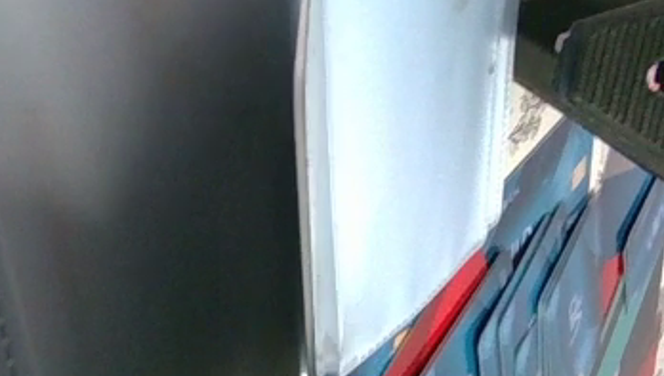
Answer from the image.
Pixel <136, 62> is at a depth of 3.7 inches.
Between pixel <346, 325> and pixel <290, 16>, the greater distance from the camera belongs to pixel <346, 325>.
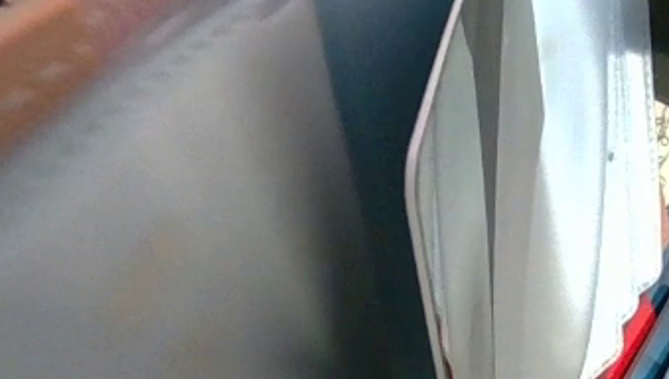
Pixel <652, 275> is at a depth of 6.0 inches.
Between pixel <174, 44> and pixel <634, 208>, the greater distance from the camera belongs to pixel <634, 208>.
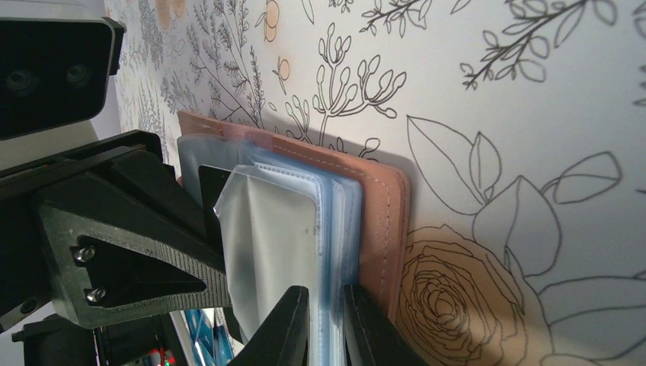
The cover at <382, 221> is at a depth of 3.3 inches.
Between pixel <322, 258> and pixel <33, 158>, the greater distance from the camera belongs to pixel <33, 158>.
